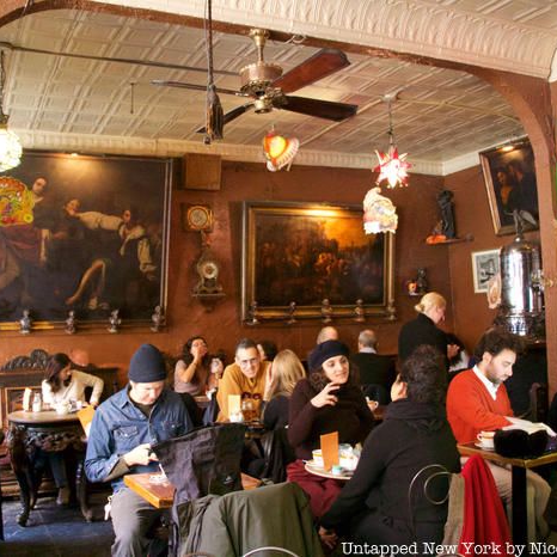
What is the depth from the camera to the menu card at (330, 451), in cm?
419.1
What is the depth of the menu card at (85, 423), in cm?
484.8
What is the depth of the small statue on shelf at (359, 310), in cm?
1036.7
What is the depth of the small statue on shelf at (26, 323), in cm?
835.9
